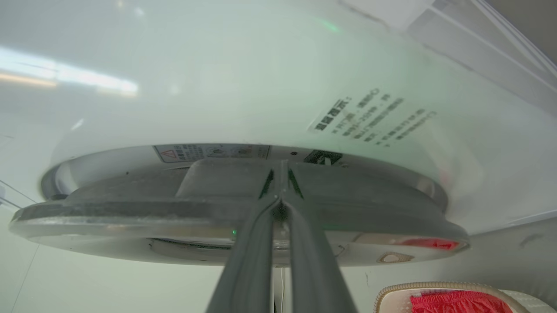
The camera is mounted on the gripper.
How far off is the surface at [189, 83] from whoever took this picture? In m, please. Roughly 0.094 m from the viewpoint.
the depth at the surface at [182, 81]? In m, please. Looks like 0.093 m.
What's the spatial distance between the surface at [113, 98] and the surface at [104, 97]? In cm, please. Around 0.4 cm.
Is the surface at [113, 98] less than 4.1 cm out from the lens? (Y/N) N.
